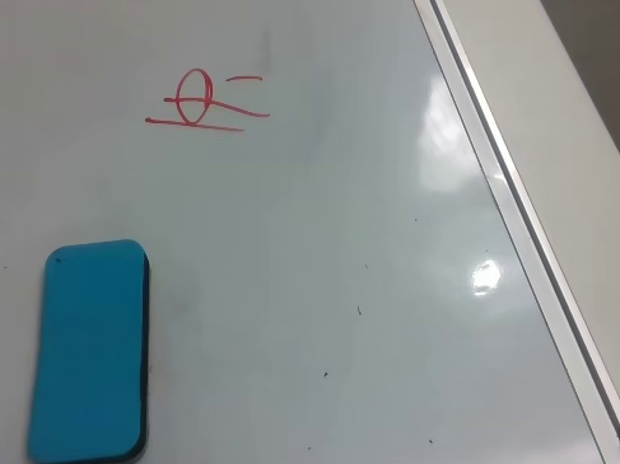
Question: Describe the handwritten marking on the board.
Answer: It is a red oval crossed by a line, with a short dash to its upper right and a longer stroke underneath.

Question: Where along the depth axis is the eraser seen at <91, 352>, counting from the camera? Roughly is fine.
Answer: Roughly 15in.

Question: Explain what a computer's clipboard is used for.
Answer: A clipboard temporarily holds copied or cut data so that it can be pasted somewhere else.

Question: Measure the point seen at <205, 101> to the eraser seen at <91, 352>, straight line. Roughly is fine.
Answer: About 7in apart.

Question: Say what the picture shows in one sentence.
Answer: The picture shows a whiteboard with a blue eraser on it and a small red handwritten mark.

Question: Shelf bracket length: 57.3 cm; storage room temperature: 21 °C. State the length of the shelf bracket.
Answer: The shelf bracket is 57.3 cm long.

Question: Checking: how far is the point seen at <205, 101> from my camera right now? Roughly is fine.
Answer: It's about 19in away.

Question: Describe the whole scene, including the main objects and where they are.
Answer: A glossy whiteboard fills most of the view, with a pale metallic frame running diagonally along the right side. A blue rounded rectangular eraser with a dark edge is at the lower left, and there are some red pen strokes above it. Light reflects off the board on the right, and a few small dark specks are scattered over the surface.

